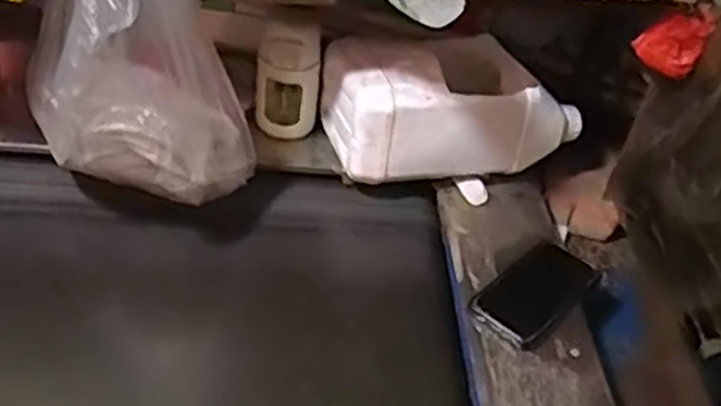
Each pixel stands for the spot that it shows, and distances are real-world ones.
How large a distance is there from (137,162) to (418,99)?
312 millimetres

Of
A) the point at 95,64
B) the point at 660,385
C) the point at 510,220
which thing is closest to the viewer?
the point at 95,64

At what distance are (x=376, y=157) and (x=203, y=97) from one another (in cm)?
20.6

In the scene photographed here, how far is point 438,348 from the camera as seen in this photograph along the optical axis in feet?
2.521

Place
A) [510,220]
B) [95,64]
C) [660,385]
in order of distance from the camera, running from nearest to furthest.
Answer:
[95,64] < [660,385] < [510,220]

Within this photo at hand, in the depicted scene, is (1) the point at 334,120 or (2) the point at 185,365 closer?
(2) the point at 185,365

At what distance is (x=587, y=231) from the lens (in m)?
0.995

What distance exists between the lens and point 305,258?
84.2cm

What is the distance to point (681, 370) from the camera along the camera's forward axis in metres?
0.862

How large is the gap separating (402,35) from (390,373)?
0.455m

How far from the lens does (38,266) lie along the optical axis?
0.836m

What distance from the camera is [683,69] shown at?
0.789 meters

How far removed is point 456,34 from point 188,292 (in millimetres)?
485

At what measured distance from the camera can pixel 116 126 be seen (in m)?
0.736

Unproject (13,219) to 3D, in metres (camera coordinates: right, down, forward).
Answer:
(-0.383, 0.018, 0.868)

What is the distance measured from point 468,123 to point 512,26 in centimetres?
23.1

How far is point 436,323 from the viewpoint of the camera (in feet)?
2.601

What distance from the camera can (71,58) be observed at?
2.326ft

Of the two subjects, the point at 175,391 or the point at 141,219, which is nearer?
the point at 175,391

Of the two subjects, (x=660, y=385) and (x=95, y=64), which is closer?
(x=95, y=64)

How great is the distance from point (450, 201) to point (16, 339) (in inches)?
19.70

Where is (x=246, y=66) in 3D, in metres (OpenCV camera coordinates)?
(-0.158, -0.188, 1.089)

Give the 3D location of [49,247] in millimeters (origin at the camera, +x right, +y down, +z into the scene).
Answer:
(-336, 48, 849)
